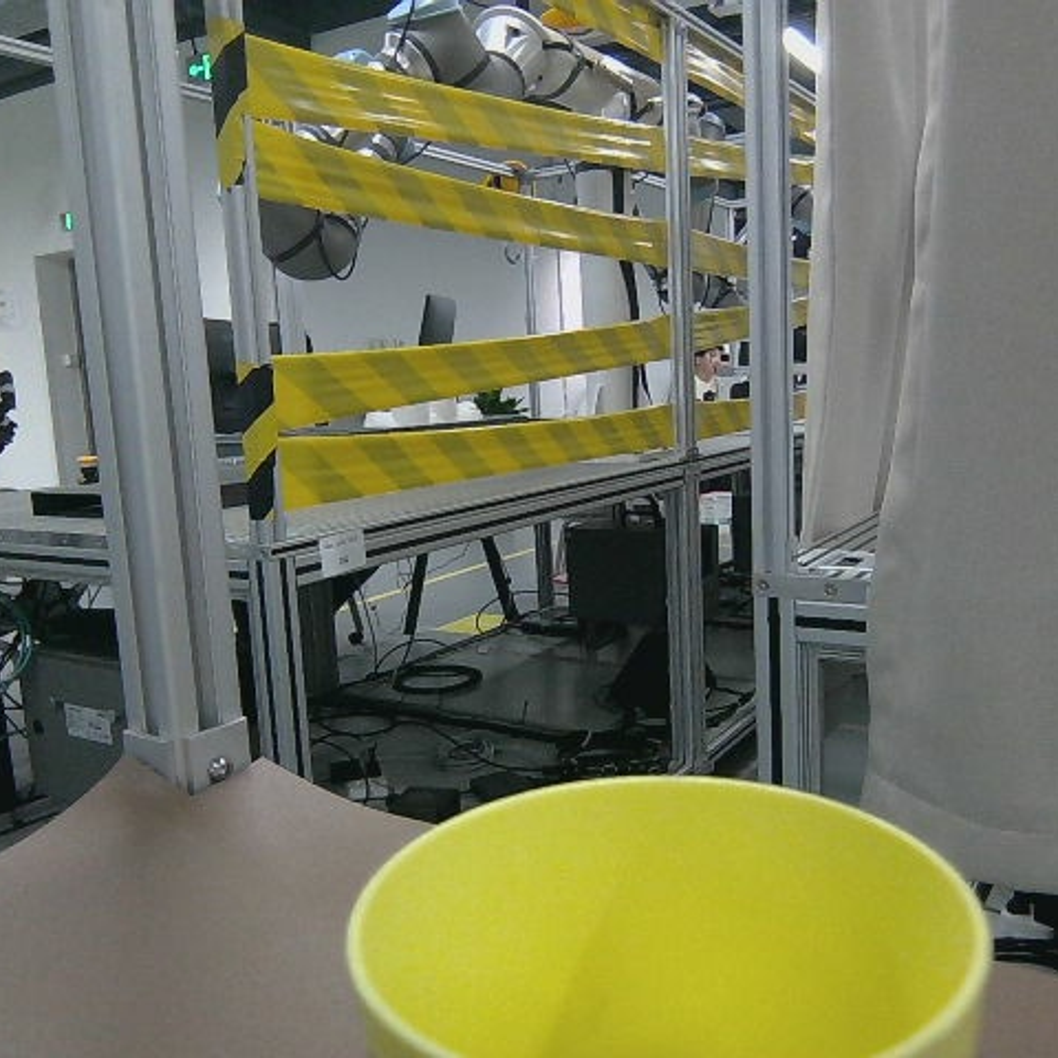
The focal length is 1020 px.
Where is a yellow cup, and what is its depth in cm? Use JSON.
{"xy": [664, 926], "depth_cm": 14.8}
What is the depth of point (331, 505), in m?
1.39
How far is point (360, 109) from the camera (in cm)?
135.6
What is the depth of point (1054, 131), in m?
0.75
